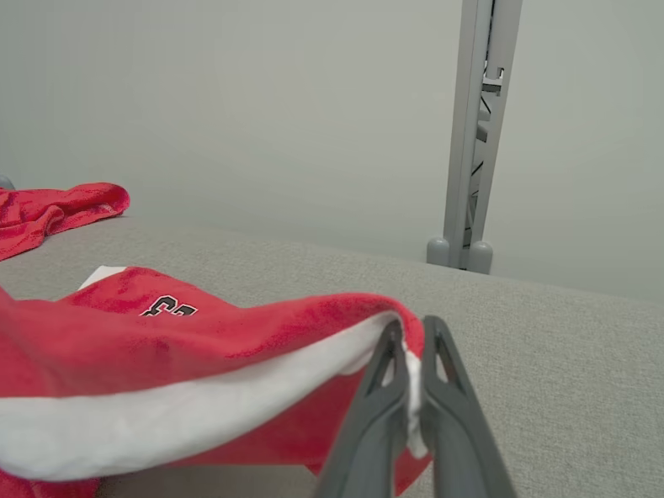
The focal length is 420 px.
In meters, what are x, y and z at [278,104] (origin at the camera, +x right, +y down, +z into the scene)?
(-0.078, -0.216, 0.660)

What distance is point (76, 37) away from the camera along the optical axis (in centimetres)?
73.7

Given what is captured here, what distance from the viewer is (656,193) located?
49.8 cm

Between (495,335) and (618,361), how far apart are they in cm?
9.3

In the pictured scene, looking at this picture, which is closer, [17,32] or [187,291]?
[187,291]

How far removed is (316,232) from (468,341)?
0.493 m

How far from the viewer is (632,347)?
0.286 m

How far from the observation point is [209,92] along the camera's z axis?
0.696 metres

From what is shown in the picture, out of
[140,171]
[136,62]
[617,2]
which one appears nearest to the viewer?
[617,2]

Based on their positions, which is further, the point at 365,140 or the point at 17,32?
the point at 17,32

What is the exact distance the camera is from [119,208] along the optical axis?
22.53 inches

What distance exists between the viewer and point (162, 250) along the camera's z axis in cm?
44.5

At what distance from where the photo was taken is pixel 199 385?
5.39 inches

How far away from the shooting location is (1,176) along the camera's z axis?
101.5 centimetres

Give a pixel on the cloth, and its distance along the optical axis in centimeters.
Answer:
(125, 379), 14.7 centimeters

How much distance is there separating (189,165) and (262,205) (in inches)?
5.70

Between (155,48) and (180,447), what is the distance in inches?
27.61

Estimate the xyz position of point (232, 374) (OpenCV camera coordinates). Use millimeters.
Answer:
(-29, 38, 133)
